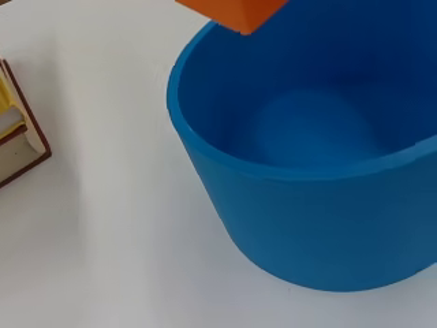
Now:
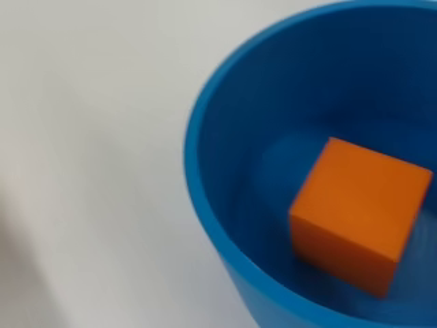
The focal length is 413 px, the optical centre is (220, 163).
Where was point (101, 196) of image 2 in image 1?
[139, 131]
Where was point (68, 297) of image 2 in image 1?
[97, 197]
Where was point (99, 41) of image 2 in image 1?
[168, 20]
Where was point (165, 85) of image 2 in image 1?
hidden
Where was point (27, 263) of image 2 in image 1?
[75, 171]
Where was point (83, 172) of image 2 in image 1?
[131, 113]
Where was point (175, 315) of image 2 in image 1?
[170, 217]
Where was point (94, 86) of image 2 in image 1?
[156, 53]
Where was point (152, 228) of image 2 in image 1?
[170, 157]
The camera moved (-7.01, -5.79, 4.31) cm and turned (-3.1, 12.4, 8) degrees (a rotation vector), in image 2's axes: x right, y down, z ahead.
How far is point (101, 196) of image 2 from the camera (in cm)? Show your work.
In image 1: (139, 131)
Lens distortion: small
Without the rotation = (139, 131) rotated by (3.1, -12.4, -8) degrees = (34, 124)
Shift in y = 124 - 196 = -72 px
Pixels from centre = 124 - 163 = -39 px
Depth = (focal length * move down - pixels from centre * move ahead) / shift = (413 * (-5.79) - (-39) * 4.31) / (-72) = (-2391.27 - (-168.09)) / (-72) = -2223.18 / (-72) = 30.9 cm
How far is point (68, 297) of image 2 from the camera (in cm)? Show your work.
In image 1: (97, 197)
Lens distortion: small
Without the rotation = (97, 197) rotated by (3.1, -12.4, -8) degrees = (-3, 202)
Shift in y = 202 - 297 = -95 px
Pixels from centre = 202 - 163 = 39 px
Depth = (focal length * move down - pixels from centre * move ahead) / shift = (413 * (-5.79) - 39 * 4.31) / (-95) = (-2391.27 - 168.09) / (-95) = -2559.36 / (-95) = 26.9 cm
